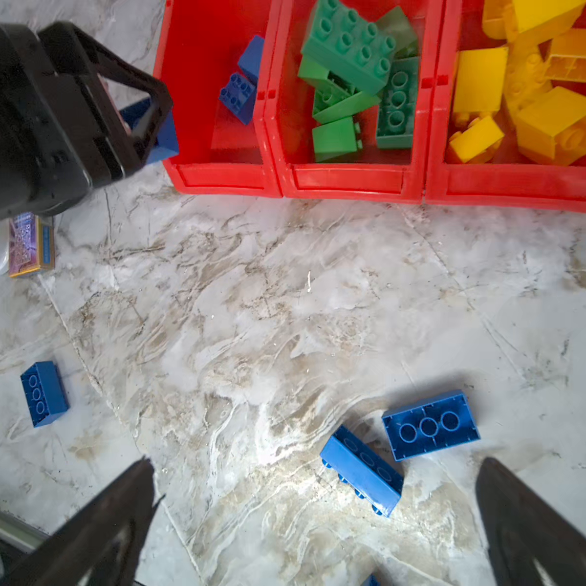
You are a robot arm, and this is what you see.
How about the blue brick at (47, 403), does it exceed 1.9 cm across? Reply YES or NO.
YES
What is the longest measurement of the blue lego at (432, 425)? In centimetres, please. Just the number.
6.4
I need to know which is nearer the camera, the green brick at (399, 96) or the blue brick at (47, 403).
green brick
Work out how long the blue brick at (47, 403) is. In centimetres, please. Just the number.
6.7
